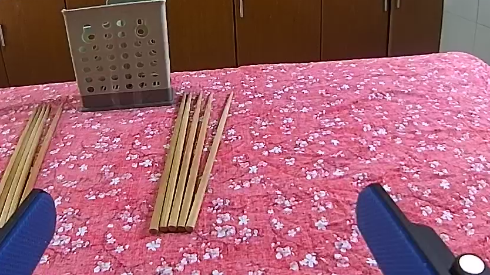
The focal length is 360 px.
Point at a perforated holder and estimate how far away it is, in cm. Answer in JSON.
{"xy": [117, 42], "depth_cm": 44.9}
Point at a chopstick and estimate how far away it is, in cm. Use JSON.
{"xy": [218, 132], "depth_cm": 40.3}
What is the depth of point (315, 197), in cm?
29.1
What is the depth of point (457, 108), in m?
0.413
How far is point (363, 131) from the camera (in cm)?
38.2
